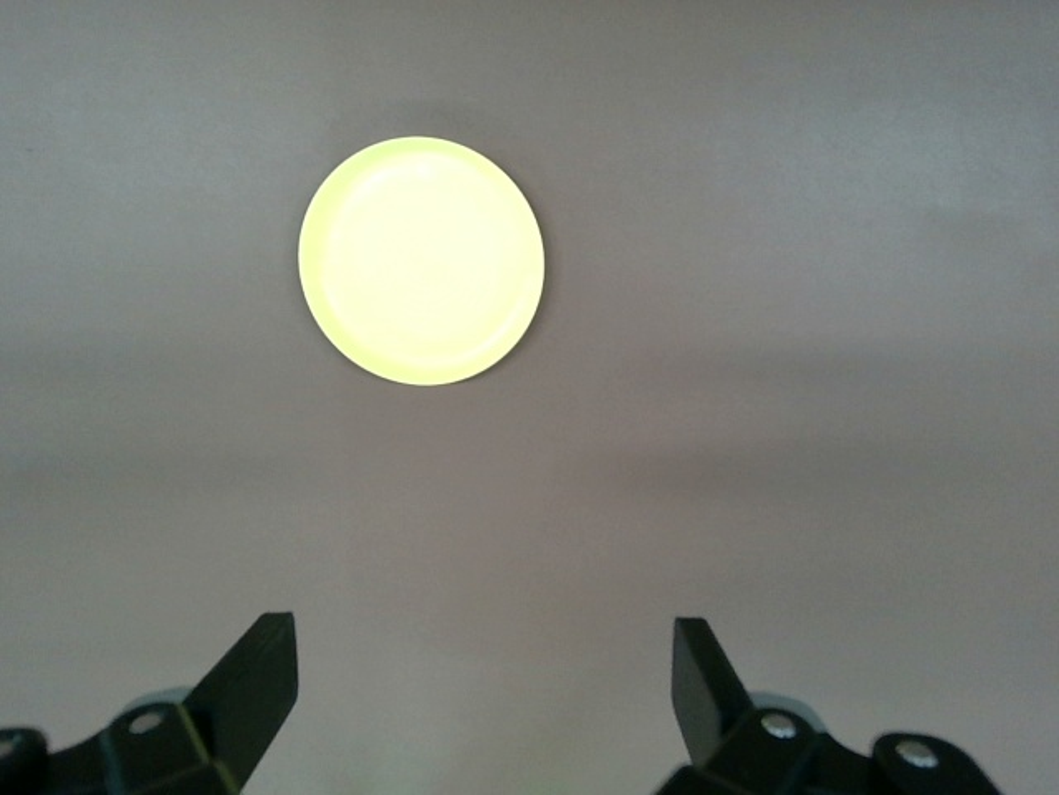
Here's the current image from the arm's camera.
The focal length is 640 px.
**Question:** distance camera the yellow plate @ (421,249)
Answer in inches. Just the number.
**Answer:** 20

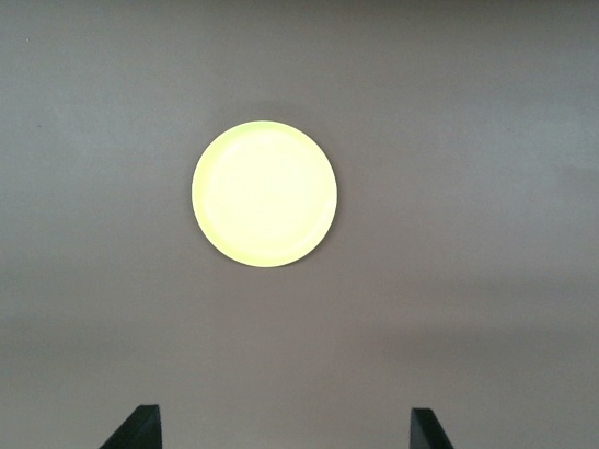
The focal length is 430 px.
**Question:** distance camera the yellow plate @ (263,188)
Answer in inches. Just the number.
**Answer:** 22

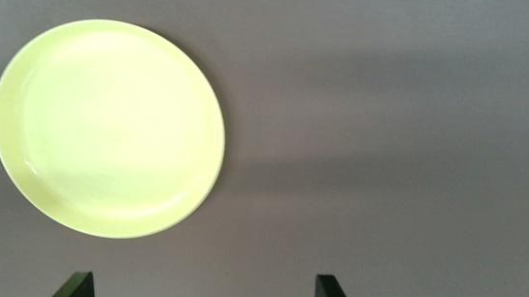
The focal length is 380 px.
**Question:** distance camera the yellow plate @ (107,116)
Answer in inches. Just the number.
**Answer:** 12

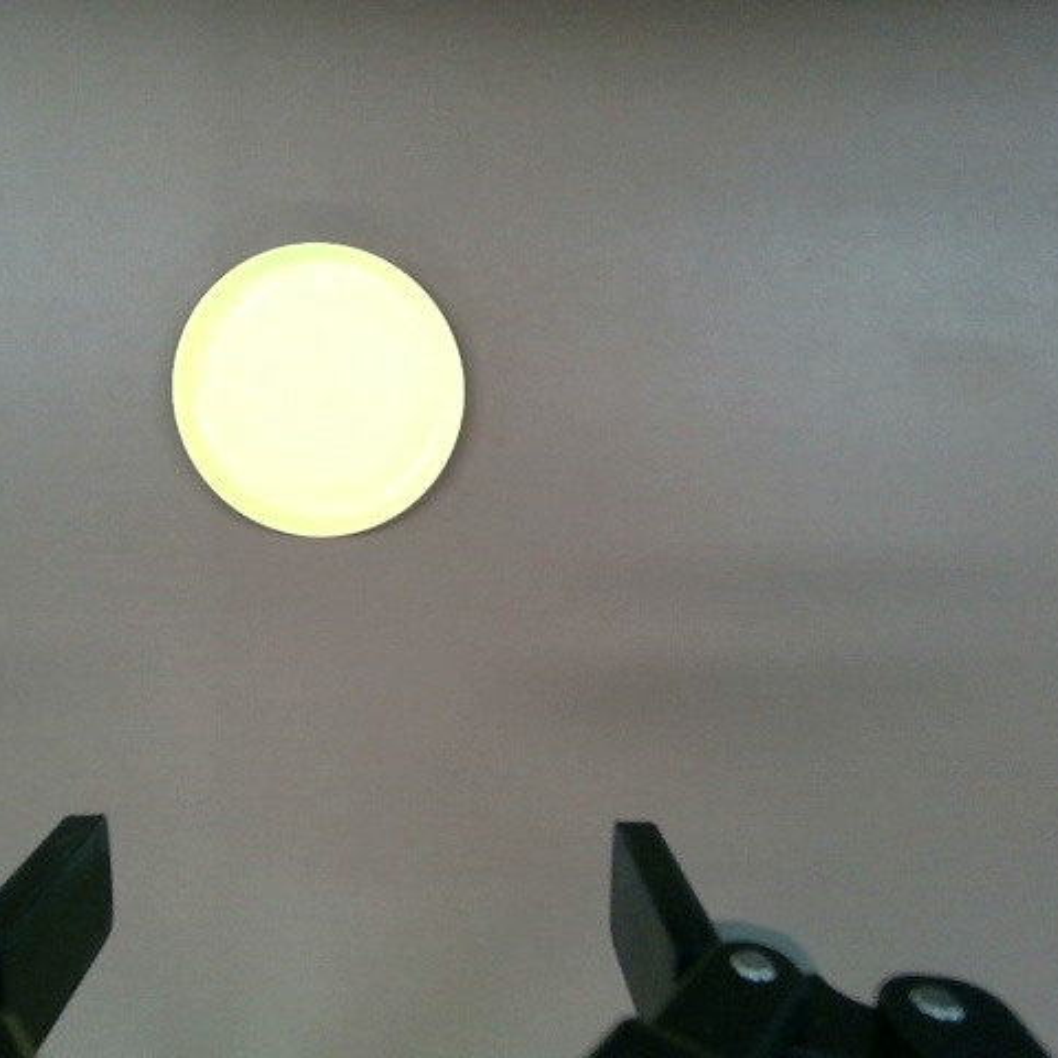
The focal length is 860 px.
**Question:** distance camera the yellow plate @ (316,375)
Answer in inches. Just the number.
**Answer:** 22

